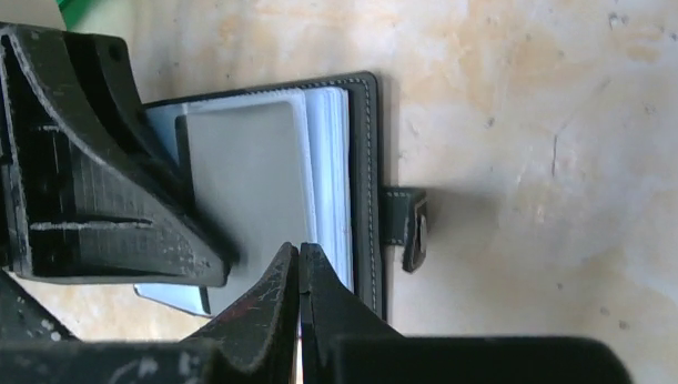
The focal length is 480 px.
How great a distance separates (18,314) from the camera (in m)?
0.360

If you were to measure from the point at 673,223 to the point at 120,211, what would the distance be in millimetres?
177

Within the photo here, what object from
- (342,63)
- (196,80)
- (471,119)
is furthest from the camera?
(196,80)

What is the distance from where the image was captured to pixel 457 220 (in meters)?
0.162

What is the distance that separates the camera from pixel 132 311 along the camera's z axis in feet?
0.896

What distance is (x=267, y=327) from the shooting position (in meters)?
0.082

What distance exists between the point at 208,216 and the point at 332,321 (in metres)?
0.130

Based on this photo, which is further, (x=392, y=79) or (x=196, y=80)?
(x=196, y=80)

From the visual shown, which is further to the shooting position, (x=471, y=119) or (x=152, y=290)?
(x=152, y=290)

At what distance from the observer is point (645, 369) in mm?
133

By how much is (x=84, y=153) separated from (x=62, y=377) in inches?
6.48

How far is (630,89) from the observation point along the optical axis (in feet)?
0.436

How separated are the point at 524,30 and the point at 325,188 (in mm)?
82

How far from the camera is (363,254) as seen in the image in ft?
0.557

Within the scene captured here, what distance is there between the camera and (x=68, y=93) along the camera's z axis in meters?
0.173

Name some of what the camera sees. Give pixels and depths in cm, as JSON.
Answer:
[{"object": "pale card", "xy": [250, 177], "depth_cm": 19.1}, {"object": "card holder", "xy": [368, 194], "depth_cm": 16.7}]

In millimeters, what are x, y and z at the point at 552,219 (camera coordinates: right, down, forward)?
(63, 8, 145)

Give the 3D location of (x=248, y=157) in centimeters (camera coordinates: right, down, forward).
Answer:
(-3.7, -1.4, 19.1)
